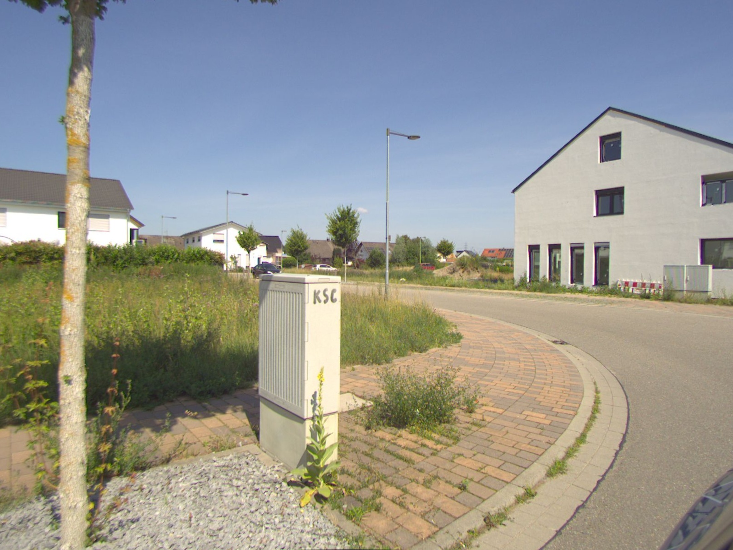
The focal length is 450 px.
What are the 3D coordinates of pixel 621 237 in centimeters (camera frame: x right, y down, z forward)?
(1329, -189, 2421)

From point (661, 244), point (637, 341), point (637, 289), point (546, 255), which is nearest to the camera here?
point (637, 341)

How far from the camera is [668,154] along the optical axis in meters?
22.3

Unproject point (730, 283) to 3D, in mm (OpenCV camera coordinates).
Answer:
(15892, 330, 20456)

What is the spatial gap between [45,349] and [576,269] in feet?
86.3

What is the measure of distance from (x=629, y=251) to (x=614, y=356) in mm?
18196

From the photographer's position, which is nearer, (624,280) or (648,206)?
(624,280)

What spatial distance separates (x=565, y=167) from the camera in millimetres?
26707

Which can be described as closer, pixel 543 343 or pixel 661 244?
pixel 543 343

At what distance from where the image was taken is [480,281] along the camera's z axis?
29.8m

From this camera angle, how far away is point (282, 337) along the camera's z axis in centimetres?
774

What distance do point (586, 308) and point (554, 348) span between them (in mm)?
7904

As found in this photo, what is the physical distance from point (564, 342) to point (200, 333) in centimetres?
757

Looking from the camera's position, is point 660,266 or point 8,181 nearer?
point 660,266

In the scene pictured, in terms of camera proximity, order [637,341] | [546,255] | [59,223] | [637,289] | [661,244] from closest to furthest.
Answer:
[637,341] < [637,289] < [661,244] < [546,255] < [59,223]

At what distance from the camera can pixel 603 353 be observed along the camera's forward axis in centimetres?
862

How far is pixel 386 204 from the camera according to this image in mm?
16831

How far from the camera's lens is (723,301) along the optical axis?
17372 millimetres

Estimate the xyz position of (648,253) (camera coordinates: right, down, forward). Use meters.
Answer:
(14.02, -1.04, 23.16)

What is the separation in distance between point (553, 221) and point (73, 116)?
92.9 ft

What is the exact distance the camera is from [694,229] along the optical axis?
847 inches

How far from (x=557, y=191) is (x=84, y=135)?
28.3m

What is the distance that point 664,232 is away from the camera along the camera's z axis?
2255 centimetres
